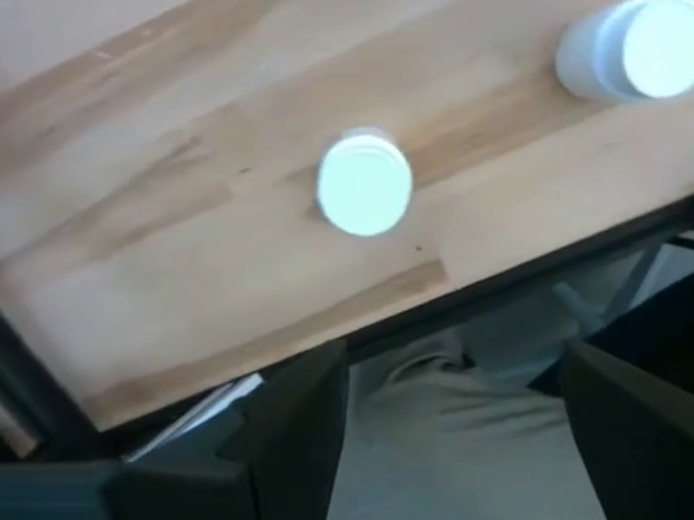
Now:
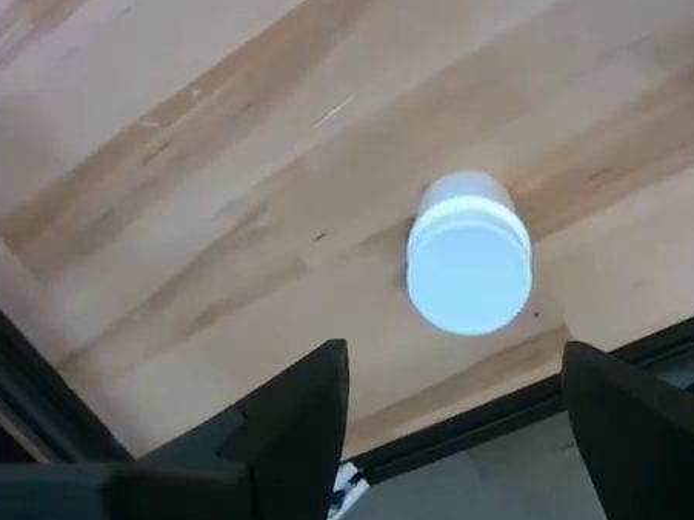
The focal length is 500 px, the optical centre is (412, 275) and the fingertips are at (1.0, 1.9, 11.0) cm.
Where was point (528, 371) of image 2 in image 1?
[411, 295]
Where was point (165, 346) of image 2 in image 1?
[92, 260]
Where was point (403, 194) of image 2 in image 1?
[317, 142]
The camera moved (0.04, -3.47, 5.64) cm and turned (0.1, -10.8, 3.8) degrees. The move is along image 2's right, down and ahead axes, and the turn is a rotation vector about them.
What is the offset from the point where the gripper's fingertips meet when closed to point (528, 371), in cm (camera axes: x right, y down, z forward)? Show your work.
In image 1: (411, 295)
Lens distortion: small
Corrected for the turn = (411, 295) rotated by (-0.1, 10.8, -3.8) degrees = (508, 293)
Parallax in y = 293 − 371 = -78 px
Pixels from centre = 293 − 275 = 18 px
Depth = (focal length × move down − pixels from centre × move ahead) / parallax = (500 × (-3.47) − 18 × 5.64) / (-78) = (-1735 − 101.52) / (-78) = -1836.52 / (-78) = 23.5 cm
Right of the camera = (x − centre x) × depth / focal length = (528 − 412) × 23.5 / 500 = 5.5 cm
Down from the camera = (y − centre y) × depth / focal length = (371 − 275) × 23.5 / 500 = 4.5 cm
Offset = (right, down, depth) − fingertips = (5.5, 4.5, 23.5) − (1.0, 1.9, 11.0) = (4.5, 2.6, 12.5) cm
Between the fingers? no
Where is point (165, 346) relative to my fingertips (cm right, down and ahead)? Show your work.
In image 1: (92, 260)
Lens distortion: small
Corrected for the turn = (92, 260) rotated by (-0.1, 10.8, -3.8) degrees = (212, 279)
Parallax in y = 279 − 346 = -67 px
Pixels from centre = 279 − 275 = 4 px
Depth = (focal length × move down − pixels from centre × move ahead) / parallax = (500 × (-3.47) − 4 × 5.64) / (-67) = (-1735 − 22.56) / (-67) = -1757.56 / (-67) = 26.2 cm
Right of the camera = (x − centre x) × depth / focal length = (165 − 412) × 26.2 / 500 = -12.9 cm
Down from the camera = (y − centre y) × depth / focal length = (346 − 275) × 26.2 / 500 = 3.7 cm
Offset = (right, down, depth) − fingertips = (-12.9, 3.7, 26.2) − (1.0, 1.9, 11.0) = (-13.9, 1.8, 15.2) cm
Between the fingers? no
